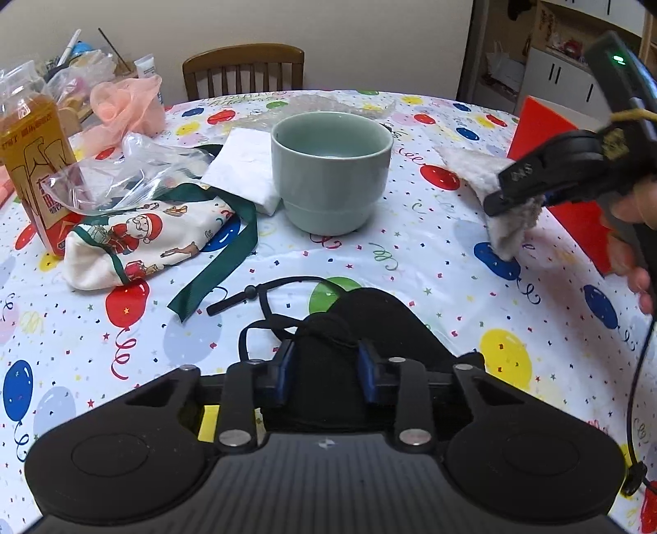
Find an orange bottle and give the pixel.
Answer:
[35, 164]

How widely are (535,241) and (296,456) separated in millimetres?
301

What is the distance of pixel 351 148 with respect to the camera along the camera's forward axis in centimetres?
24.7

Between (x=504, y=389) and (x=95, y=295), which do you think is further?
(x=95, y=295)

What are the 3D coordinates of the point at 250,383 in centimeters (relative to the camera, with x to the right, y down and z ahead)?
(-2.3, 3.3, 8.6)

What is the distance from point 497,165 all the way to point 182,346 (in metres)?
0.29

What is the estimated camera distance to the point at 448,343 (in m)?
0.18

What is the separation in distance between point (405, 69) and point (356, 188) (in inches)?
48.02

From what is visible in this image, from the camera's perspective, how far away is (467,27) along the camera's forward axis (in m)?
0.91

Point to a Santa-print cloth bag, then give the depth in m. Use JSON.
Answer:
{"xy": [139, 242], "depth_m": 0.201}

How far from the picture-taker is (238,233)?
0.805 feet

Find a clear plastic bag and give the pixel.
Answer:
(122,173)

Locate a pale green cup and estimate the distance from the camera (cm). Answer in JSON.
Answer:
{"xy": [330, 173], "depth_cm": 18.8}

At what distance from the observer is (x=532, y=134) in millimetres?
289

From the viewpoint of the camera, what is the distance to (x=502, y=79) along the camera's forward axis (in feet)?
6.98

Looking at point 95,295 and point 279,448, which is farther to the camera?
point 95,295

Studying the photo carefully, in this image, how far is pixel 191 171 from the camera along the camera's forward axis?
27.5cm

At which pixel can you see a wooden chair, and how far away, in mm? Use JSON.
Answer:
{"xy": [244, 69], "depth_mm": 951}

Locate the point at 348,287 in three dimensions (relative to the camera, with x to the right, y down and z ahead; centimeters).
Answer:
(1.5, 1.0, 21.0)

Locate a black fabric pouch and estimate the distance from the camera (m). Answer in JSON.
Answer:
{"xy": [369, 324], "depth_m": 0.170}

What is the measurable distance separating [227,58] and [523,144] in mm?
1044

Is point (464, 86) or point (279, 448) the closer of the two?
point (279, 448)

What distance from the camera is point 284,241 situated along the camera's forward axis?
23.8 centimetres
